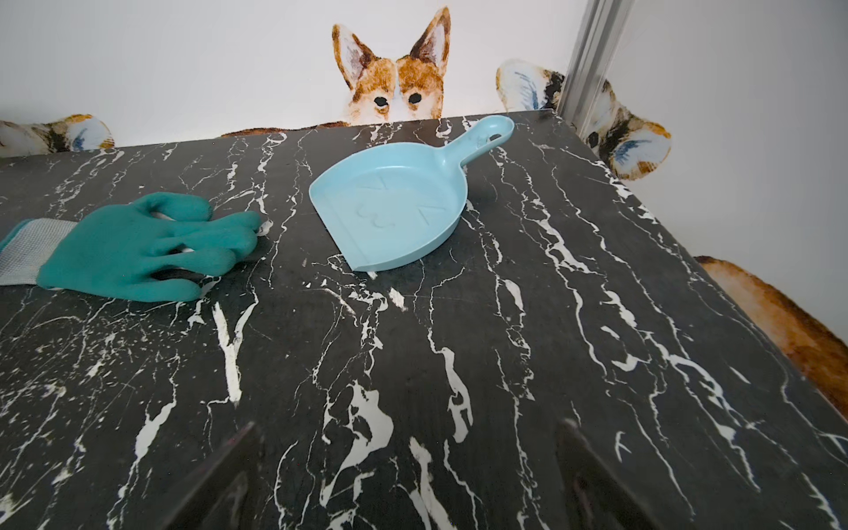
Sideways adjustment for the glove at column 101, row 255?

Left by 245 mm

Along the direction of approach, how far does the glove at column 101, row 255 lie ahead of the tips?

Approximately 147 mm

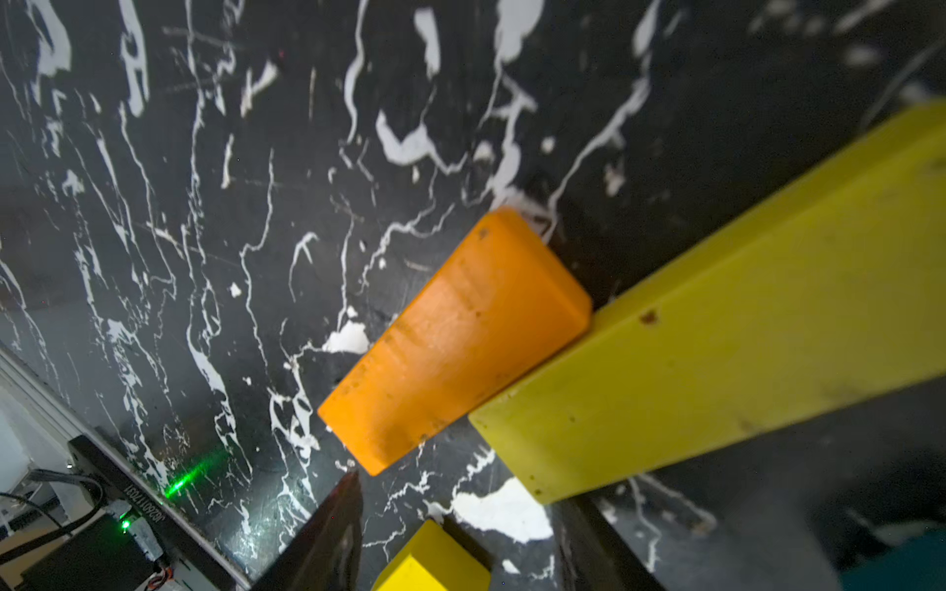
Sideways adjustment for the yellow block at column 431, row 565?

Left by 10 mm

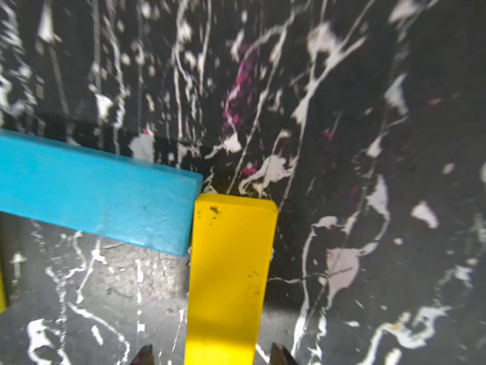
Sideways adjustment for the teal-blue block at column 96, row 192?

Left by 46 mm

